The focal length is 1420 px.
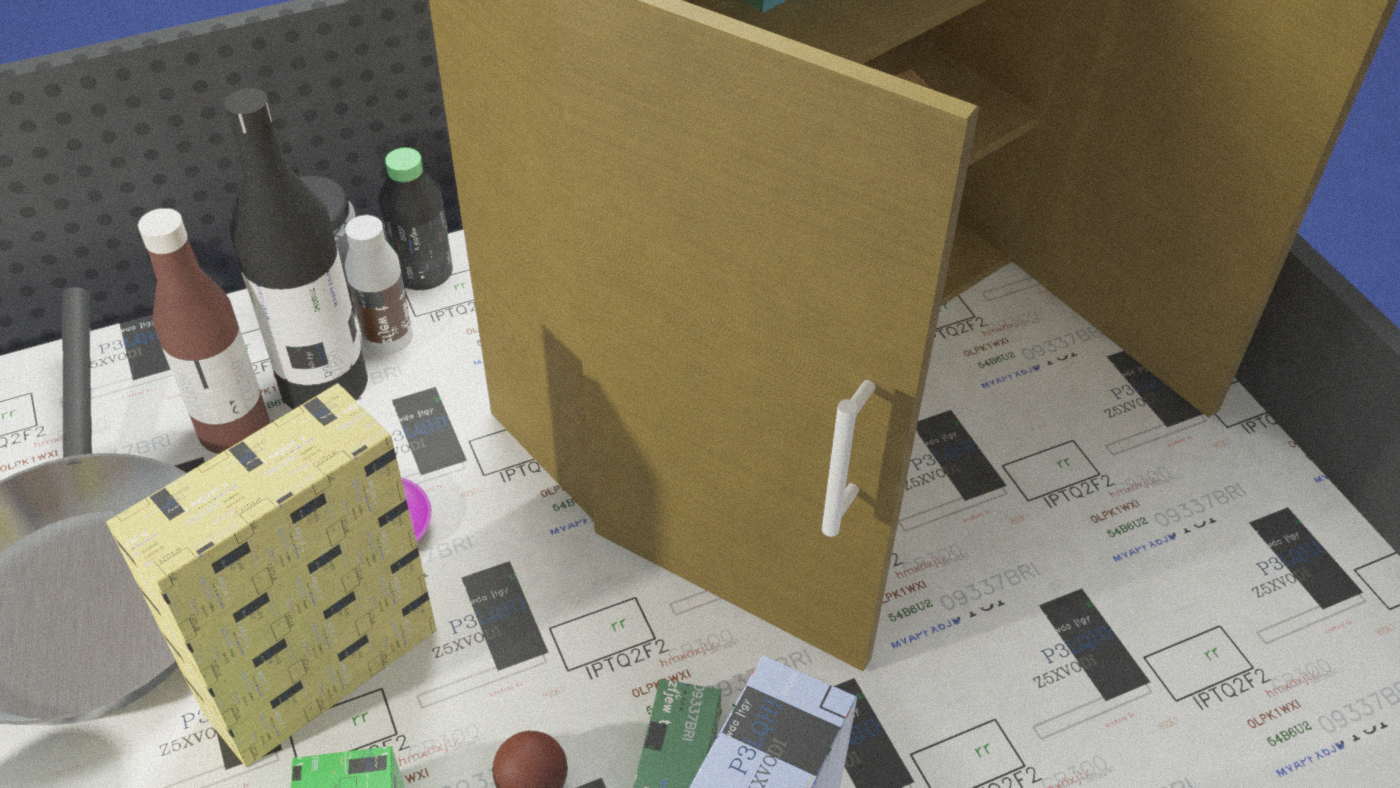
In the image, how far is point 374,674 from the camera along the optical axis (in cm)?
105.0

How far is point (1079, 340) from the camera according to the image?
1.289m

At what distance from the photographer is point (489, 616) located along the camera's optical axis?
108.7 centimetres

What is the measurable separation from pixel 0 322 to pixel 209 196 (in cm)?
22.9

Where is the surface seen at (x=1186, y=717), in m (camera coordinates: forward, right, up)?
(1.037, 0.354, -0.236)

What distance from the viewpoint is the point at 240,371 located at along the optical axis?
113.8 centimetres

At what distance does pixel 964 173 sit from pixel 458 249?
742 mm

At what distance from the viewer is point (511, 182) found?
3.128 ft

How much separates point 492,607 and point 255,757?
20.1cm

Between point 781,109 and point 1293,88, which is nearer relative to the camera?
point 781,109

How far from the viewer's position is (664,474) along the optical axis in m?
1.025

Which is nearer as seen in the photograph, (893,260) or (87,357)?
(893,260)

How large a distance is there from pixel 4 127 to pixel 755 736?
0.882 meters

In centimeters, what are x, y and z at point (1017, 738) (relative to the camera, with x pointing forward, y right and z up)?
(102.4, 22.8, -24.8)

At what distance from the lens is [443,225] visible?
129.0 centimetres

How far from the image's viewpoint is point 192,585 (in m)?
0.852

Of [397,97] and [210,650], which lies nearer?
[210,650]
